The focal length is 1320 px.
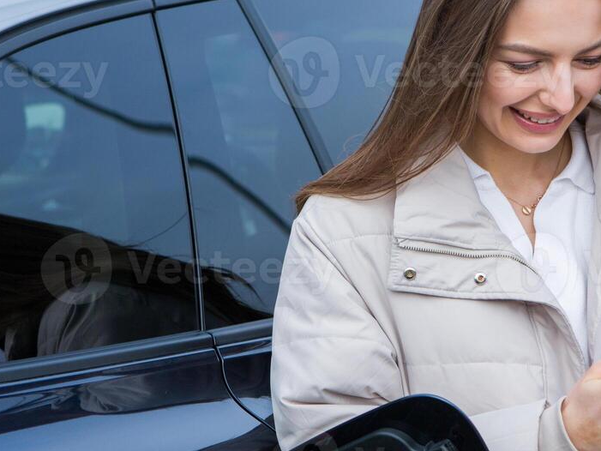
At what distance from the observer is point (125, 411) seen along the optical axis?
5.36ft

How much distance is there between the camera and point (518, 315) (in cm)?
167

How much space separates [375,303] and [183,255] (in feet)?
1.05

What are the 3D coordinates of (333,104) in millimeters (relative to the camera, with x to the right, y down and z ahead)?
(55, -197, 2166)

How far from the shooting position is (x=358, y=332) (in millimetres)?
1627

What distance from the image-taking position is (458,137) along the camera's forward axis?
1768mm

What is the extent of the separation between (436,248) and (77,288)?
1.57 ft

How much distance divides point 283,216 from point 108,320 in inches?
14.8

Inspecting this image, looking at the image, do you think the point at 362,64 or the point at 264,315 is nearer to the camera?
the point at 264,315

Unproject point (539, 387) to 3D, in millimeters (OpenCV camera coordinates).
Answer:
(306, 208, 1668)

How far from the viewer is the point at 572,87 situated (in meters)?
1.74

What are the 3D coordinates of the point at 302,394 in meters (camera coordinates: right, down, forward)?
(0.00, 0.21, 1.60)

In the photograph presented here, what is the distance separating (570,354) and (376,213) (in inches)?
12.3

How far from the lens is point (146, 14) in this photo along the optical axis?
1897mm

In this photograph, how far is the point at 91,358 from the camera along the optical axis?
1694 mm

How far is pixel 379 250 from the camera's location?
1694 mm

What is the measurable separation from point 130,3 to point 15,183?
0.30 m

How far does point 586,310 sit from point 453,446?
32cm

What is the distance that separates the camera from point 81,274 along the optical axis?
1.77m

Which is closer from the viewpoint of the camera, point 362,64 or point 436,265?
point 436,265
